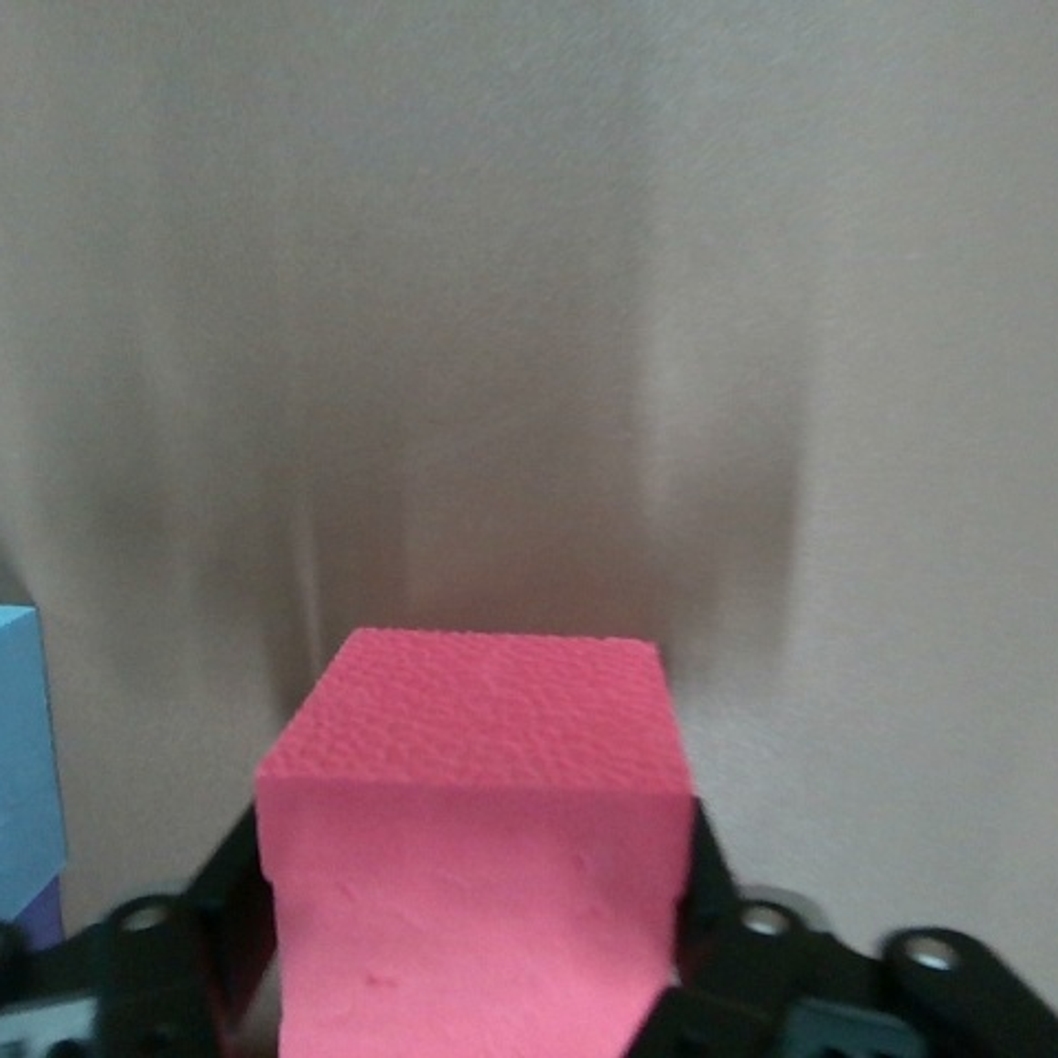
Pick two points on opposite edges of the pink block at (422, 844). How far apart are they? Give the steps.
Actual size ≈ 6.1 cm
Edges: (261, 844), (688, 844)
Size in pixels = 688 - 261 = 427 px
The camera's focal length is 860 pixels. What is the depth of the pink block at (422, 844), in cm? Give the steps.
Distance = focal length · actual size / size in pixels = 860 · 6.1 / 427 = 12.3 cm
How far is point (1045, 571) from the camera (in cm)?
16.3
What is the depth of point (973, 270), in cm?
15.0
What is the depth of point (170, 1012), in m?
0.09
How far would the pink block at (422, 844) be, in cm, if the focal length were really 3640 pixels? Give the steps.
Distance = focal length · actual size / size in pixels = 3640 · 6.1 / 427 = 52.0 cm
